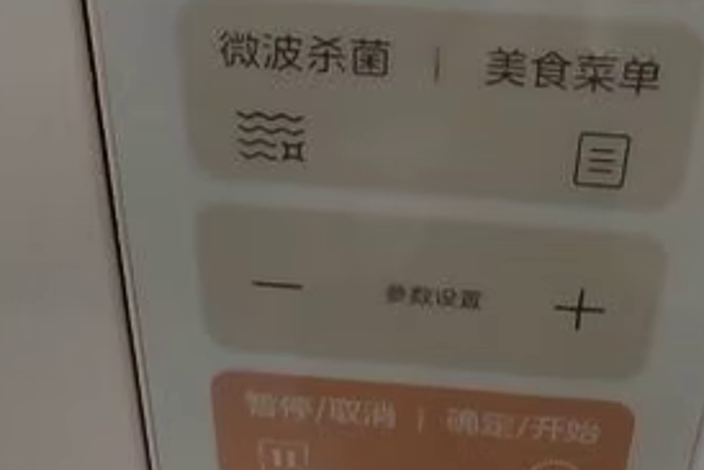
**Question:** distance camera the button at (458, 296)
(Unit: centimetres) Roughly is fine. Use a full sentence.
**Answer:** The depth of the button at (458, 296) is 13 centimetres.

